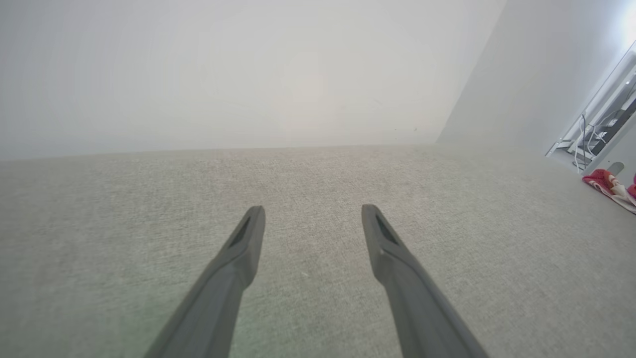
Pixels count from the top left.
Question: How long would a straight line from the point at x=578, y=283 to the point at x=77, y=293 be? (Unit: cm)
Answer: about 33.3 centimeters

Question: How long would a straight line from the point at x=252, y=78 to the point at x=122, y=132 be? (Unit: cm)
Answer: about 18.9 centimeters

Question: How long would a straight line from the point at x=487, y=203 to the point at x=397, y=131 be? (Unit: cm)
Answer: about 35.7 centimeters

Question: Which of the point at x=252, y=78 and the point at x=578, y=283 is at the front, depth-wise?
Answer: the point at x=578, y=283

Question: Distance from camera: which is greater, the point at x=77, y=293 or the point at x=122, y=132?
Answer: the point at x=122, y=132

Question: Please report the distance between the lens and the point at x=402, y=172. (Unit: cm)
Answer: about 26.1 centimeters

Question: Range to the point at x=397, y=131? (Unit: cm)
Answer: about 56.7 centimeters

